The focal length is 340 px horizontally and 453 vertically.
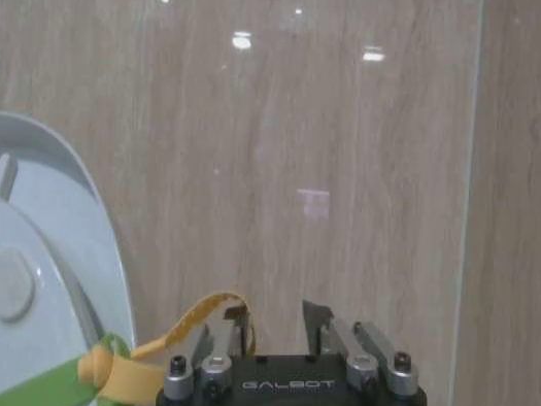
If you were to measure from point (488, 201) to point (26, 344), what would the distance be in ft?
1.634

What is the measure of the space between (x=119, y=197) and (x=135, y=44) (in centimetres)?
17.6

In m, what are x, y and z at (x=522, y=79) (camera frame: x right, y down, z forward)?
(0.295, -0.108, 0.394)

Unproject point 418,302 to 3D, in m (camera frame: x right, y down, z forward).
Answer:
(0.215, 0.109, 0.482)

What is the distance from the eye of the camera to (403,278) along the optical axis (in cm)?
48.3

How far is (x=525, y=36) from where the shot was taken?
39.7 cm

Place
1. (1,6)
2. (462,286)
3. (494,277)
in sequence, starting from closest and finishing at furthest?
(494,277)
(462,286)
(1,6)

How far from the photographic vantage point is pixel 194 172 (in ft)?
1.634

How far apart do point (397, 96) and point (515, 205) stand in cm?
18.6

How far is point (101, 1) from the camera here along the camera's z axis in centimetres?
52.0

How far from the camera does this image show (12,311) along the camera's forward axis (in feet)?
0.642

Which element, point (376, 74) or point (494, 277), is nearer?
point (494, 277)

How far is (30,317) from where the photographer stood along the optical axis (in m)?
0.198

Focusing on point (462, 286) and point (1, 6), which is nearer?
point (462, 286)

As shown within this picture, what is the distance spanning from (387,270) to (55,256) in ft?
1.364

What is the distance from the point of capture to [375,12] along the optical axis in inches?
19.67

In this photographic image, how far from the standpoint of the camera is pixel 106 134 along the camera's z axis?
50.6 cm

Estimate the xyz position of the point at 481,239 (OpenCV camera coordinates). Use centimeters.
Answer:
(28.2, 3.7, 44.5)

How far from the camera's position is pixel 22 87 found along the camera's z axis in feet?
1.697

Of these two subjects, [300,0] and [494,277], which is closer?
[494,277]

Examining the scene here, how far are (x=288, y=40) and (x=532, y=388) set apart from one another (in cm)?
43.6

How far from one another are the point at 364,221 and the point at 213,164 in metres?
0.229

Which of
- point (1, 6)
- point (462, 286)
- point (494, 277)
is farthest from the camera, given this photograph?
point (1, 6)
